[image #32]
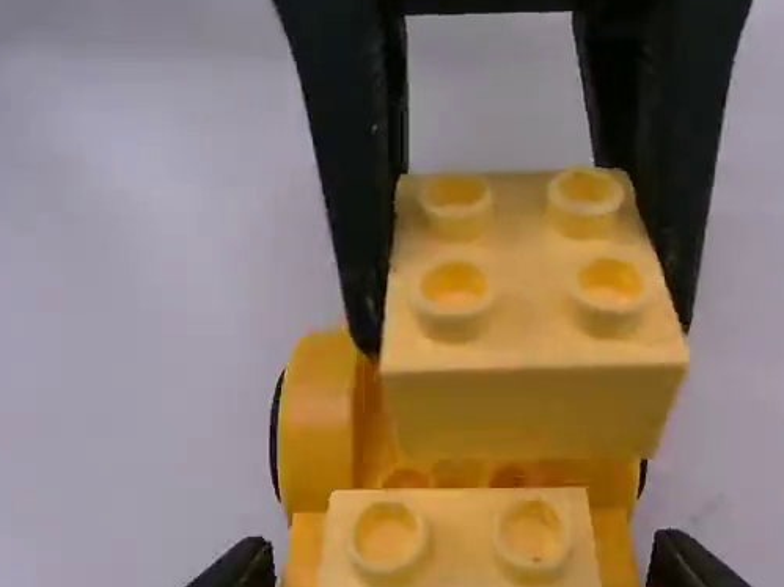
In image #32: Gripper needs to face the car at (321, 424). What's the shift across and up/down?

Left 22 millimetres; up 23 millimetres

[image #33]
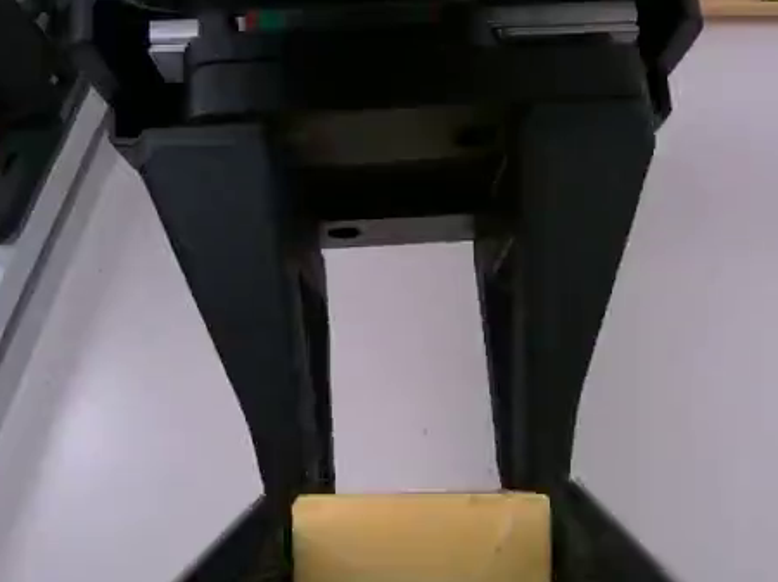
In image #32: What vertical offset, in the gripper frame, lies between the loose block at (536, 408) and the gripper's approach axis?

Up 36 millimetres

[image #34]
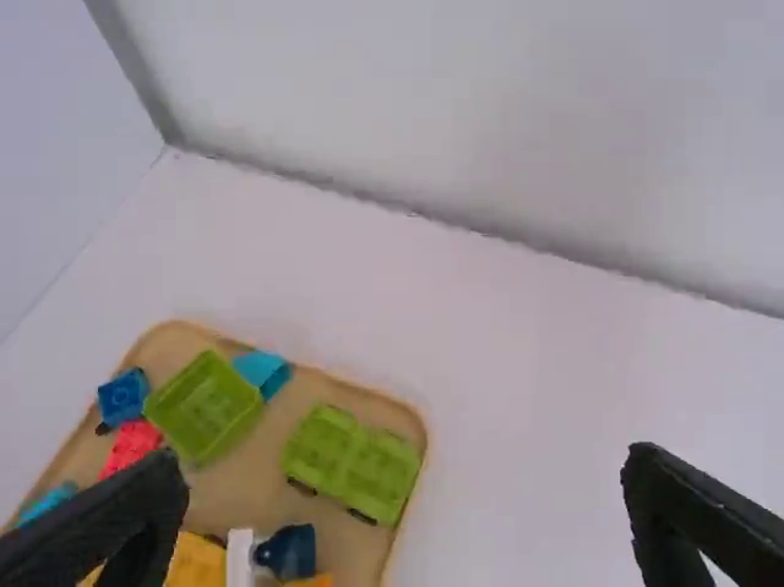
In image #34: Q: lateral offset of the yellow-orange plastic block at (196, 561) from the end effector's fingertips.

Left 136 millimetres

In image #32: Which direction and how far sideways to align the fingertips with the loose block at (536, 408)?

Right 7 millimetres

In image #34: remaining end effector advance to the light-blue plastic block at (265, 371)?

241 millimetres

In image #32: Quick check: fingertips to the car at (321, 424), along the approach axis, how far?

6 millimetres

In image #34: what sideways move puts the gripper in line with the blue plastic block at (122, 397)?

Left 220 millimetres

